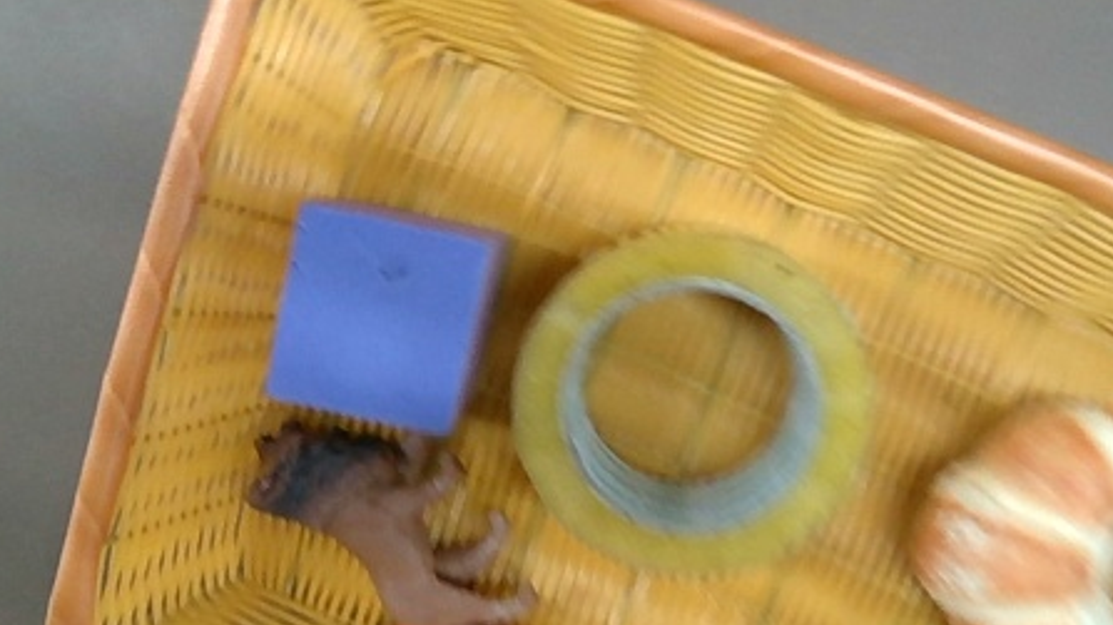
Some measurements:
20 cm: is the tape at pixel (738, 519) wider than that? No.
